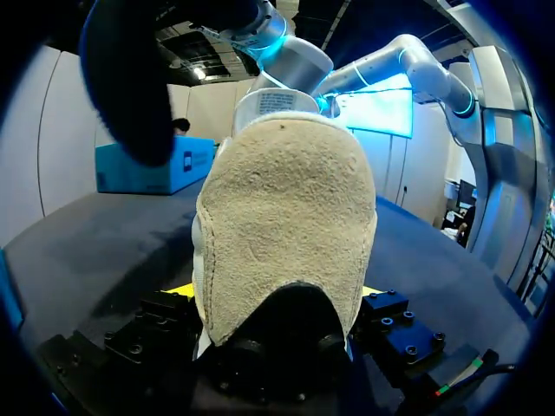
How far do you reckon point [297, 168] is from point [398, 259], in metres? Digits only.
0.224
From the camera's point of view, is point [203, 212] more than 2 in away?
yep
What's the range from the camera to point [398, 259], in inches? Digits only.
7.9
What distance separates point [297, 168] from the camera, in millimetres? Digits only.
63
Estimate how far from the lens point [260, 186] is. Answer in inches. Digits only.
2.5
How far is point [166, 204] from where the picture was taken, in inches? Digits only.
12.7
